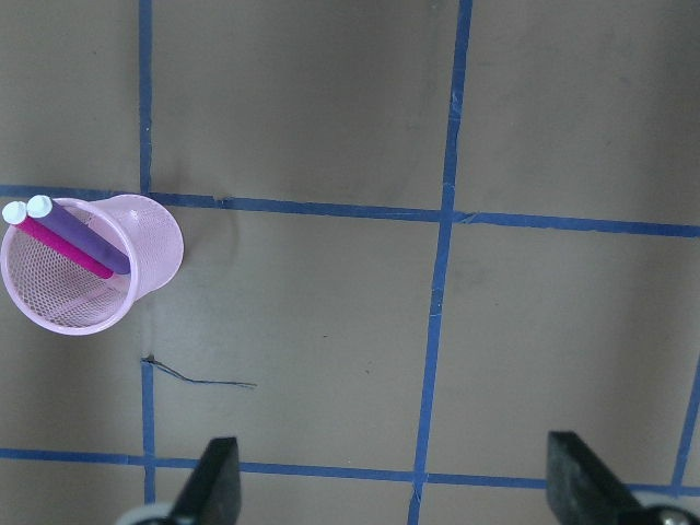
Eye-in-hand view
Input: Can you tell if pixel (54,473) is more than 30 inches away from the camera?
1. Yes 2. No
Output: 2
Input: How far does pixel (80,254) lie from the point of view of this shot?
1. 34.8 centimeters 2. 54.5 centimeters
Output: 1
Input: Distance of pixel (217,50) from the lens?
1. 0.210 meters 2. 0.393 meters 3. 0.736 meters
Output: 2
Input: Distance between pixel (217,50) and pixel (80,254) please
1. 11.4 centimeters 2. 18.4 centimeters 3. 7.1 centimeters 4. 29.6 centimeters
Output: 2
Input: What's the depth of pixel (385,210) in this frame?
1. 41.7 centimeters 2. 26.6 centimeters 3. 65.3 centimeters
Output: 1
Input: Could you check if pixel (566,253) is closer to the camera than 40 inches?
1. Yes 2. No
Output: 1
